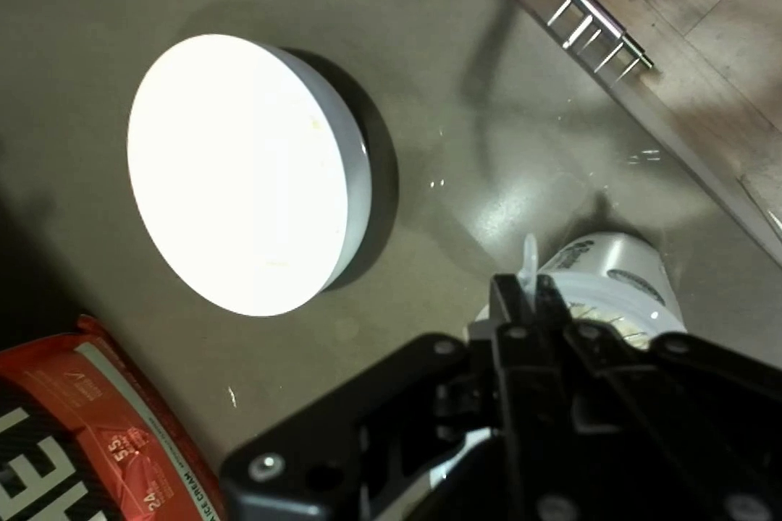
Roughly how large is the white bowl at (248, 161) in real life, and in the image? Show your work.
True span ≈ 16.2 cm
Opposite edges: (161, 56), (330, 282)
Span in pixels = √((330 − 161)² + (282 − 56)²) = 282 px
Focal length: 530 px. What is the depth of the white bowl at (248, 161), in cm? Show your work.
Distance from the camera = focal length × true span ÷ span in pixels = 530 × 16.2 ÷ 282 = 30.4 cm
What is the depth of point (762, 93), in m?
1.01
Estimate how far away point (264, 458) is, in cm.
8.7
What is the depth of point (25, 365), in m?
0.45
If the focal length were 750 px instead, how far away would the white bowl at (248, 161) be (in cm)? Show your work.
Distance from the camera = focal length × true span ÷ span in pixels = 750 × 16.2 ÷ 282 = 43.1 cm
